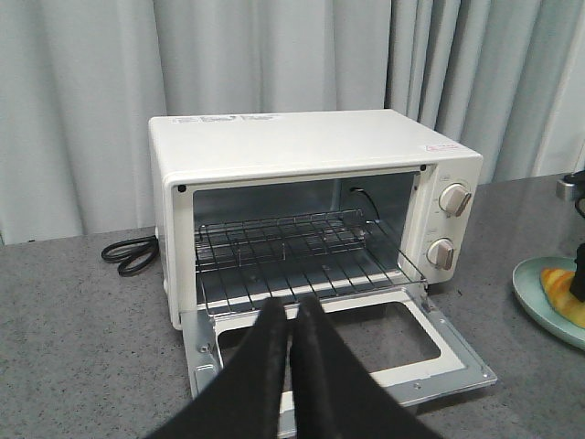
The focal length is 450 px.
The range from the camera to pixel (229, 17) is 0.65 m.
The range from the camera to pixel (72, 331) is 0.51 m.
The range from the camera to pixel (293, 31) is 0.68 m.
The range from the camera to pixel (15, 279) is 0.59 m.
The range from the camera to pixel (511, 38) is 0.86 m.
The range from the camera to pixel (569, 272) is 0.63 m.
In this image, the depth of pixel (547, 118) is roughly 0.99 m.
The vector from pixel (293, 31) to pixel (229, 17) has a length of 0.10 m.
